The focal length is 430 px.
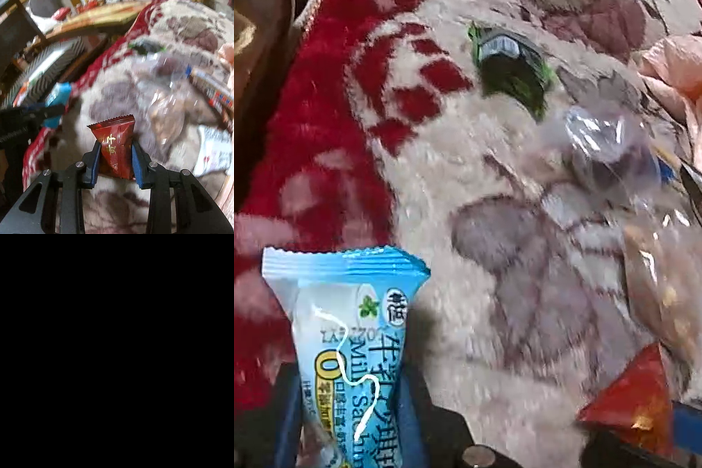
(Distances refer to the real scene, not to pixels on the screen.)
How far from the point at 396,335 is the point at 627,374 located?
0.09 meters

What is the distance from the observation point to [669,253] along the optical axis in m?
0.19

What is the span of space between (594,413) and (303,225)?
13.5 centimetres

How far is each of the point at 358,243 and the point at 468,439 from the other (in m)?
0.10

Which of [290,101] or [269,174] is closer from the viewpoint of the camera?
[269,174]

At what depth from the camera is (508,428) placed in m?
0.15

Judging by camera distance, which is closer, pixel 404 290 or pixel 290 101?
pixel 404 290

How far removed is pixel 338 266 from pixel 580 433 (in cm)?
12.2

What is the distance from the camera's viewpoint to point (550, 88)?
28.0 cm

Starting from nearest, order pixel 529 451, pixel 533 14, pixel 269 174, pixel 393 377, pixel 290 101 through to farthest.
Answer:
1. pixel 393 377
2. pixel 529 451
3. pixel 269 174
4. pixel 290 101
5. pixel 533 14

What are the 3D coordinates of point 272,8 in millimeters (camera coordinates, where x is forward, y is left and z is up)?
(215, 108, 141)

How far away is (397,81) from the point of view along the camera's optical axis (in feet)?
0.74

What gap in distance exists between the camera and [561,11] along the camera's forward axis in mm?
372

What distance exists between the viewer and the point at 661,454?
0.462 feet

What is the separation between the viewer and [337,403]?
0.10 meters

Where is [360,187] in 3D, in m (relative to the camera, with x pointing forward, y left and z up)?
(0.182, 0.046, 0.021)

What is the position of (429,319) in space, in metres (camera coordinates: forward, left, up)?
(0.154, 0.014, -0.031)

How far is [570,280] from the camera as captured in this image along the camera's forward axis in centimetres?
19.5

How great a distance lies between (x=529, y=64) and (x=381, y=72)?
0.273 feet

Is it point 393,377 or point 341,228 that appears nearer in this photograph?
point 393,377

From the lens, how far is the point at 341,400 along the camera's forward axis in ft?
0.31

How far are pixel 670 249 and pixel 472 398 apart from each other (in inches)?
4.70

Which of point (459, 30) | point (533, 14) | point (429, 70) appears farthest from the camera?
point (533, 14)
